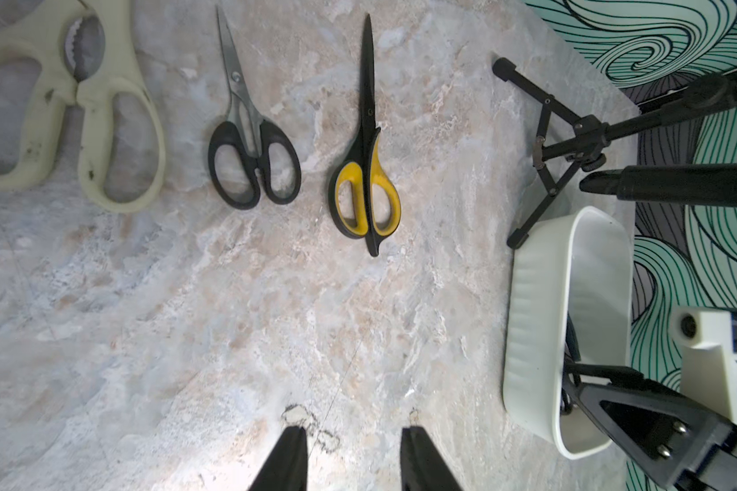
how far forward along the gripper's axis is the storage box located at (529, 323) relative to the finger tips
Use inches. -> 7.8 inches.
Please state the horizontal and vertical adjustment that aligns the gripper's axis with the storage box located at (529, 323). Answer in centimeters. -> 18.7 centimeters right, then 10.2 centimeters down.
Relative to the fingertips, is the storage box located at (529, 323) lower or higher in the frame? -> Higher.
